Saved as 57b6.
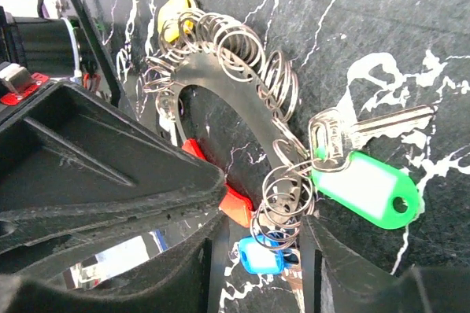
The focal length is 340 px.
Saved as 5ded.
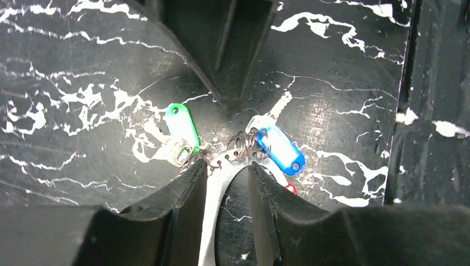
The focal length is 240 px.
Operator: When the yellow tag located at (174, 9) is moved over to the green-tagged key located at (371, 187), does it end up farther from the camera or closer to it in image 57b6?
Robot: closer
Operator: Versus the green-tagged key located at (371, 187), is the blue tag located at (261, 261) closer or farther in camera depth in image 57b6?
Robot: farther
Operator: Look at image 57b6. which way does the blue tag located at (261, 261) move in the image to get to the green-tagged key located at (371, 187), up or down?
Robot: up
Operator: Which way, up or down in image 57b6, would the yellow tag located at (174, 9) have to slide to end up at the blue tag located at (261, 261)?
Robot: down
